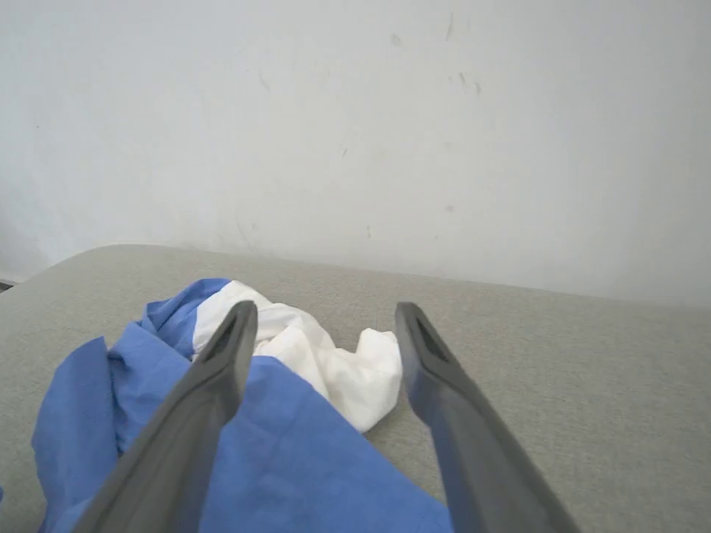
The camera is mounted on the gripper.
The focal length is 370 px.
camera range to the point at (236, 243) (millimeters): 711
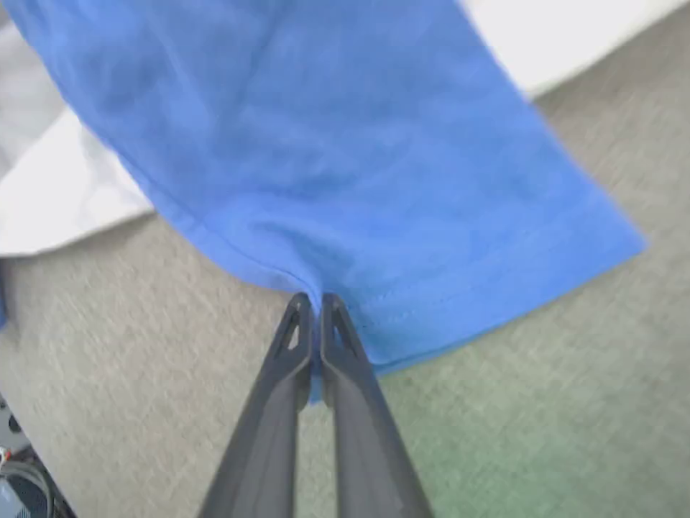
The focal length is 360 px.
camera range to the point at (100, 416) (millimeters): 144
